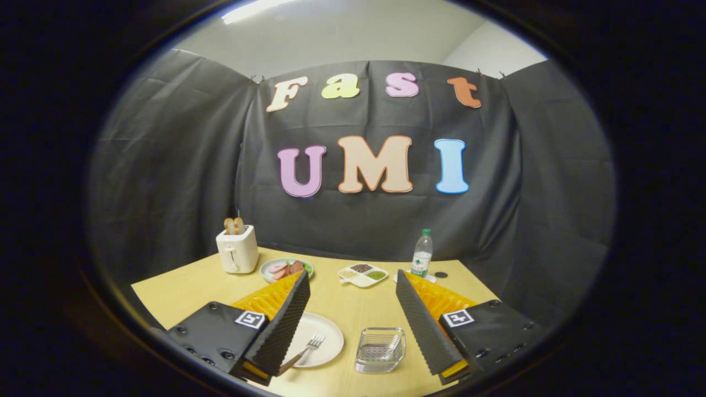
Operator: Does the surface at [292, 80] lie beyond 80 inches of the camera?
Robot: no
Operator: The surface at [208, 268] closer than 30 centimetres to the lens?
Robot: no
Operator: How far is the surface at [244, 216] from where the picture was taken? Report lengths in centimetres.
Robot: It's roughly 105.5 centimetres from the lens.
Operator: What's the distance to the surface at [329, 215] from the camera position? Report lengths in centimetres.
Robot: The depth is 93.8 centimetres.
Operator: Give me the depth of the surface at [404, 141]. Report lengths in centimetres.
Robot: It's 82.6 centimetres away.
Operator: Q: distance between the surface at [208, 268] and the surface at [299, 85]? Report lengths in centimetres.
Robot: 133.6 centimetres or so.
